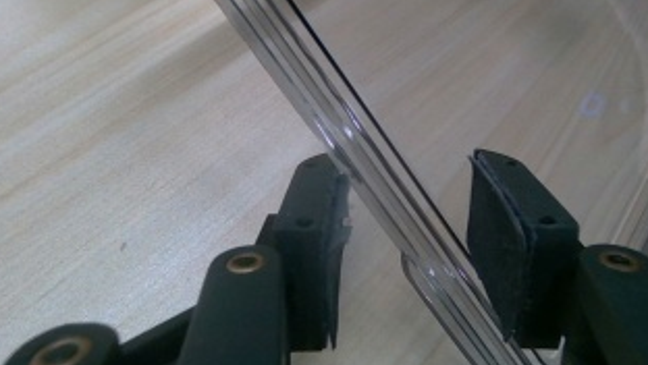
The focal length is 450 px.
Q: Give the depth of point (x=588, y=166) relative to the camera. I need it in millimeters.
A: 172 millimeters
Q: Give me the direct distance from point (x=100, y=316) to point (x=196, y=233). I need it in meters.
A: 0.030 meters
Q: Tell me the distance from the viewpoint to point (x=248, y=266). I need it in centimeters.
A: 6.9 centimeters
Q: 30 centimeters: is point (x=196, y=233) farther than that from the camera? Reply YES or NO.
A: NO
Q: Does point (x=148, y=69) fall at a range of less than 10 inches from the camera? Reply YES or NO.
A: YES
